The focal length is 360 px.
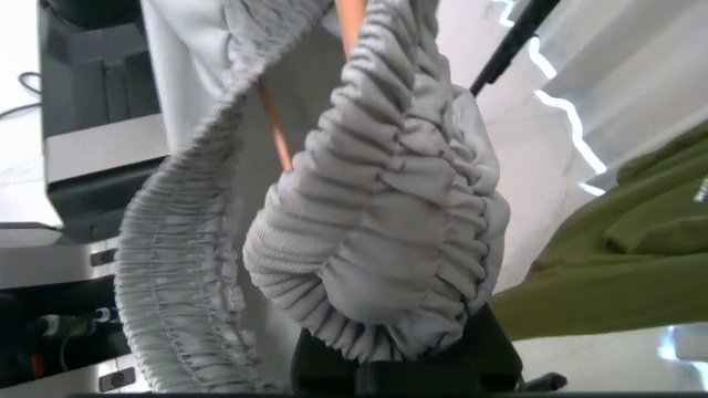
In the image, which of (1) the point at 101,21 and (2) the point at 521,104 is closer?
(1) the point at 101,21

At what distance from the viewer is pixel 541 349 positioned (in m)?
1.045

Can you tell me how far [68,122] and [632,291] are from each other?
596mm

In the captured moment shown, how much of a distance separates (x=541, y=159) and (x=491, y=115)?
9.67 inches

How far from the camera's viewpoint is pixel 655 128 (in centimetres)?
111.1

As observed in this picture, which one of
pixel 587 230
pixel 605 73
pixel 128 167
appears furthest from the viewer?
pixel 605 73

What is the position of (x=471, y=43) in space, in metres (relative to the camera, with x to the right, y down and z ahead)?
(0.495, -0.641, 1.472)

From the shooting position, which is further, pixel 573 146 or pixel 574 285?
pixel 573 146

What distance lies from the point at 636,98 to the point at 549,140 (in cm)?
28.9

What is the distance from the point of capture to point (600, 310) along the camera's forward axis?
399 millimetres

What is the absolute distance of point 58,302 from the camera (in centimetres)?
29.1

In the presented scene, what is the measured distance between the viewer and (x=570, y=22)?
1328 millimetres

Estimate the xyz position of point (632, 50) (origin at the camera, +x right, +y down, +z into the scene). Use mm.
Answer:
(916, -484, 1151)

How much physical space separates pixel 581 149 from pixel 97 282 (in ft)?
5.063

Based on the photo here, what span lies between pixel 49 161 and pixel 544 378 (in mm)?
1204

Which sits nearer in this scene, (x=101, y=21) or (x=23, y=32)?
(x=101, y=21)

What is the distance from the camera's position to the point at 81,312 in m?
0.298

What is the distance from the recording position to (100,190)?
0.335 meters

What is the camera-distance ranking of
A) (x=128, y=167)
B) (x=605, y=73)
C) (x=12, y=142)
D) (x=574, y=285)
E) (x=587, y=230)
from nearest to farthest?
(x=128, y=167) < (x=574, y=285) < (x=587, y=230) < (x=12, y=142) < (x=605, y=73)

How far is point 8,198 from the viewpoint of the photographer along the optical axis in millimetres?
931

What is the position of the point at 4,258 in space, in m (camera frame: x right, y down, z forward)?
(-0.273, 0.048, 0.274)

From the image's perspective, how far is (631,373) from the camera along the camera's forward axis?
1.061 metres

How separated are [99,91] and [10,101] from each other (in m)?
1.005
